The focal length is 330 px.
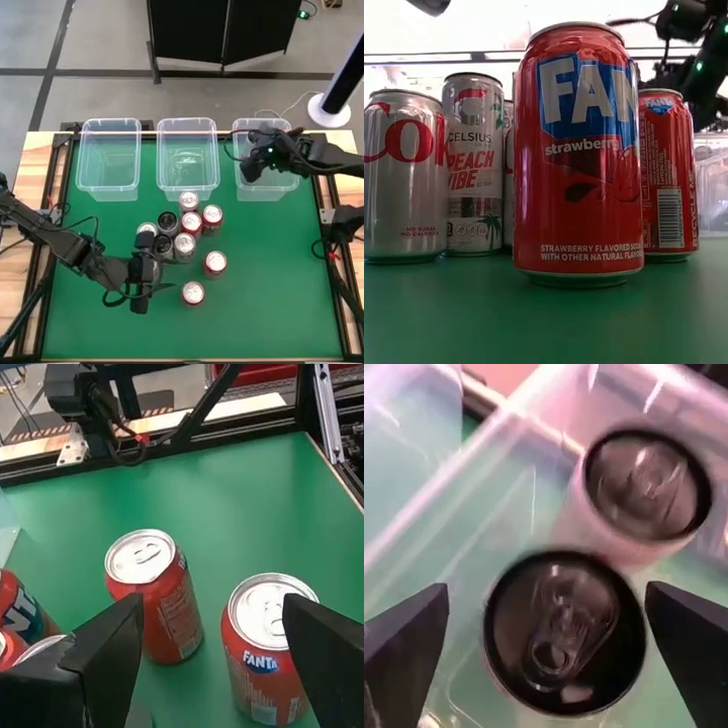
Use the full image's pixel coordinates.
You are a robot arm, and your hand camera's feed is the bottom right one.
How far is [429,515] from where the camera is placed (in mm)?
282

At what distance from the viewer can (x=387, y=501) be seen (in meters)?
0.282

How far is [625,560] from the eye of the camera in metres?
0.133

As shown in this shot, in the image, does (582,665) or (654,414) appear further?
(654,414)

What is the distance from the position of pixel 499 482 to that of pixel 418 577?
0.114m

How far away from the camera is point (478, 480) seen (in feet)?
0.997

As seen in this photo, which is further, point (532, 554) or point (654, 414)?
point (654, 414)

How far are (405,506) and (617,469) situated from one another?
21.0 cm

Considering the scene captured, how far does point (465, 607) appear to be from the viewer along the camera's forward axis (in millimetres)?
260

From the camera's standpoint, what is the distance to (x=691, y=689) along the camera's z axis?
0.286ft

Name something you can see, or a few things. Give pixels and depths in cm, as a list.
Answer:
- dark can (564, 629): 11.4 cm

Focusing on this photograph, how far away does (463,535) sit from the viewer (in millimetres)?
281

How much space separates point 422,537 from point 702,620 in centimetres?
24.1

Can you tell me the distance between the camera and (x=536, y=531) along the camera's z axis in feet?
0.970

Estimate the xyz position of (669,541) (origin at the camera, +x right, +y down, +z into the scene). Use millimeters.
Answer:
(48, -2, 132)

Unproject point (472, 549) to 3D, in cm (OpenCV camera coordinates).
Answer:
(-6.3, 0.3, 27.9)

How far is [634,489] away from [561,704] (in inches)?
3.42

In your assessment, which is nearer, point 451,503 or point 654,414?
point 654,414
